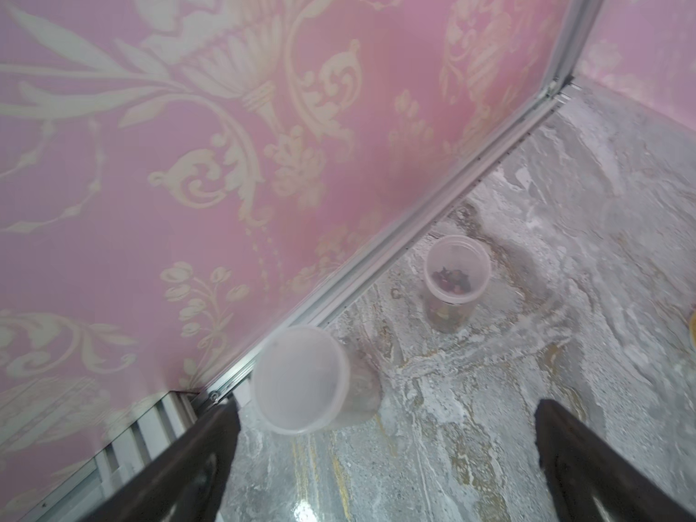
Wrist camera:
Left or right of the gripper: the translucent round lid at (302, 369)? Left.
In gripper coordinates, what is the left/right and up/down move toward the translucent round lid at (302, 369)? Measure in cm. Left by 4.8 cm and down by 5.3 cm.
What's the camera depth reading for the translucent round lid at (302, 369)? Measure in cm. About 17.7 cm.
